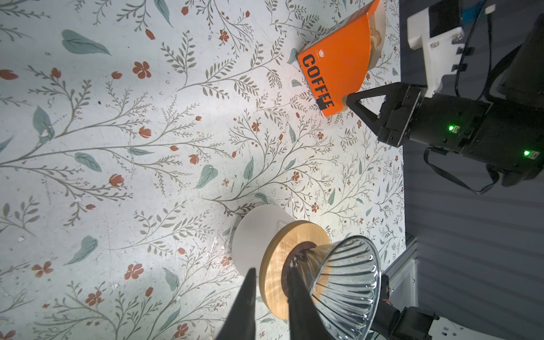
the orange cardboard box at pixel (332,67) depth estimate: 11.2 inches
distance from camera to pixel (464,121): 8.0 inches
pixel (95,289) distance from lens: 7.4 inches
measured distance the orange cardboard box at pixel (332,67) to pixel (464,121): 6.7 inches
